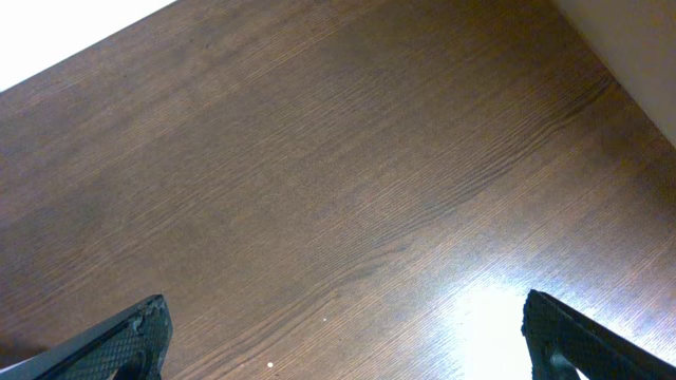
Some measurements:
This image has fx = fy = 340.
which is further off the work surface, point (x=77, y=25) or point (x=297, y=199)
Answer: Point (x=77, y=25).
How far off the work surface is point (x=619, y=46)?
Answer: About 2.3 centimetres.
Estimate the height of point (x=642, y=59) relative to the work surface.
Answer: About 3.5 centimetres.
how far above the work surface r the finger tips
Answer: About 29.9 centimetres.
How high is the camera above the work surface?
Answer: About 39.9 centimetres.
